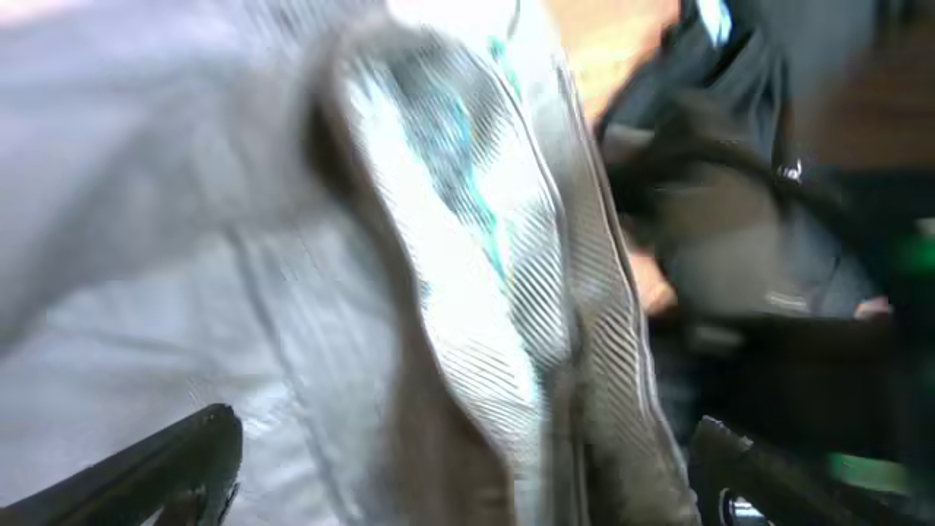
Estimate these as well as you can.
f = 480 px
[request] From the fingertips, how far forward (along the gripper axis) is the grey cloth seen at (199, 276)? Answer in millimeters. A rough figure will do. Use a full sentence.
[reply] Ignoring sideways offset, the grey cloth seen at (199, 276) is ahead of the fingertips along the approach axis by 92 millimetres.
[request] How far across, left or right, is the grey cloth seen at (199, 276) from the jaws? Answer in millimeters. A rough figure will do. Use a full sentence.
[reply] Measured left/right from the fingertips, the grey cloth seen at (199, 276) sits 104 millimetres to the left.
